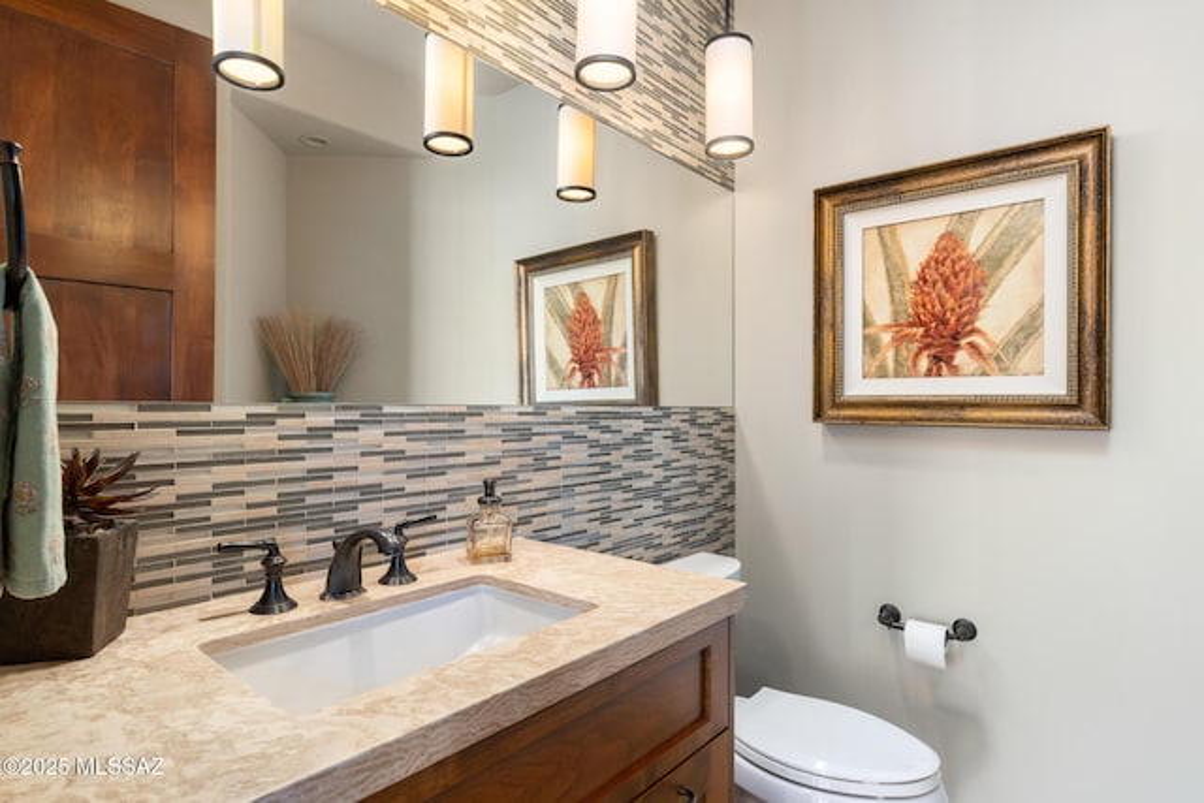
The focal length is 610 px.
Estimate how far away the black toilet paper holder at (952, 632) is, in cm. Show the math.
Endpoints: (877, 613), (977, 633)
True size ≈ 26.6 cm
Size in the image = √((977 − 877)² + (633 − 613)²) = 102 px
Distance from the camera = focal length × true size / size in the image = 610 × 26.6 / 102 = 159.1 cm
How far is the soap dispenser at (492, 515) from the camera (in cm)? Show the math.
Endpoints: (489, 478), (489, 563)
True size ≈ 15.6 cm
Size in the image = 563 − 478 = 85 px
Distance from the camera = focal length × true size / size in the image = 610 × 15.6 / 85 = 112.0 cm
